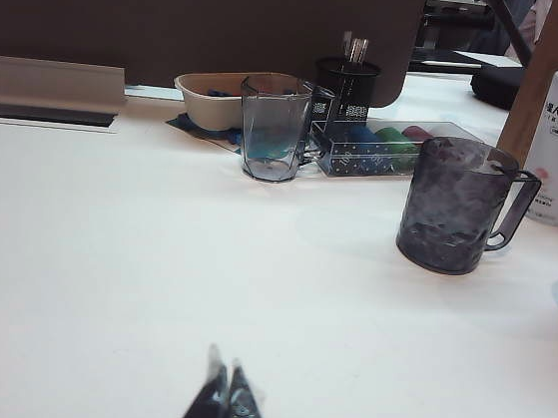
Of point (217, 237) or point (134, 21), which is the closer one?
point (217, 237)

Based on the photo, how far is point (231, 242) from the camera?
1.306 ft

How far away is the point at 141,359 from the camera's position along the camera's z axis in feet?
0.927

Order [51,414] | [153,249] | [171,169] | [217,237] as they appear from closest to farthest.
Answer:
[51,414] < [153,249] < [217,237] < [171,169]

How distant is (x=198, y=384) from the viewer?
0.272 m

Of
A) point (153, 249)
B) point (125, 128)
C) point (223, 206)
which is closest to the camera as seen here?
point (153, 249)

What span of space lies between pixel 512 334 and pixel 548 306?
0.191 ft

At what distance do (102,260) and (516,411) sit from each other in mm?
305

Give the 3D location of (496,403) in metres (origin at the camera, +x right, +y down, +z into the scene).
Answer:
(0.134, 0.120, 0.287)

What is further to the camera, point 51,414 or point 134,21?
point 134,21

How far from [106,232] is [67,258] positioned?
0.142 ft

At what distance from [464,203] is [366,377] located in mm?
162

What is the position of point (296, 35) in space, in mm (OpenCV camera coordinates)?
(26, -252, 653)

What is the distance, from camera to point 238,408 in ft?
0.272

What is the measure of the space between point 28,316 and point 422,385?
10.20 inches

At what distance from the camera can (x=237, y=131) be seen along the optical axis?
0.588 meters

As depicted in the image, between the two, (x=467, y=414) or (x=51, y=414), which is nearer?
(x=51, y=414)

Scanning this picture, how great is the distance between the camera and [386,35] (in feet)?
2.172

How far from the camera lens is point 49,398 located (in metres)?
0.253

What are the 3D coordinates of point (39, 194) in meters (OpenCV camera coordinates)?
(-0.228, -0.014, 0.429)

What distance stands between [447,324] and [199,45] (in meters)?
0.510

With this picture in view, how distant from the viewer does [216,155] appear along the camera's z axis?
21.66 inches

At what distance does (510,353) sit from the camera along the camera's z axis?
0.325 m
